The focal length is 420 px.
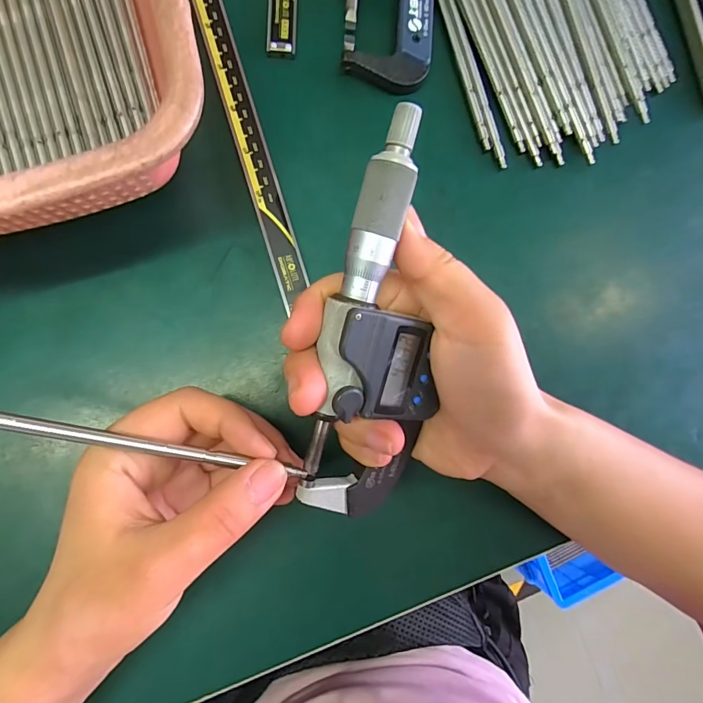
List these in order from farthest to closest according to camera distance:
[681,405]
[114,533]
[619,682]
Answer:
[619,682] > [681,405] > [114,533]

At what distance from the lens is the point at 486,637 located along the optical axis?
0.357 meters

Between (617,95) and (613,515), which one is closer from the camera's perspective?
(613,515)

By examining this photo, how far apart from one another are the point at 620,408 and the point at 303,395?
20.2 centimetres

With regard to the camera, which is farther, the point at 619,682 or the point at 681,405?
the point at 619,682

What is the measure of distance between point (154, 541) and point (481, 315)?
0.137 meters

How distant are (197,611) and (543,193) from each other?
30.5 cm

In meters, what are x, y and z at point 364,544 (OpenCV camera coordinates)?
(0.007, 0.107, 0.233)

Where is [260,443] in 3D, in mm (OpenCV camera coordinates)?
(-36, 36, 166)

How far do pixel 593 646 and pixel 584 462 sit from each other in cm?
110.4

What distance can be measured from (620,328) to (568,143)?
116 millimetres

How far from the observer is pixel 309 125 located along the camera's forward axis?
0.242 m

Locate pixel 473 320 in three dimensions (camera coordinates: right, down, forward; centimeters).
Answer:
(4.4, -1.1, 15.3)

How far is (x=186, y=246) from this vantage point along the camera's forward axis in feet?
0.761

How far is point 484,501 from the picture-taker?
0.236 m

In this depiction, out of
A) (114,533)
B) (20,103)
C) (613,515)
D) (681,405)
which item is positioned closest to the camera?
(114,533)

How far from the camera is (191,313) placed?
226mm

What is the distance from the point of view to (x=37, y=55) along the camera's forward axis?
214 mm

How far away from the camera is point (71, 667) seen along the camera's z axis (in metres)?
0.140

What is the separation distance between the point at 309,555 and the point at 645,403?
212 mm

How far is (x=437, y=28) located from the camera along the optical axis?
25.1cm

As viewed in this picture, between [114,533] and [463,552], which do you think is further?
[463,552]

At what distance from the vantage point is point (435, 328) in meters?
0.161
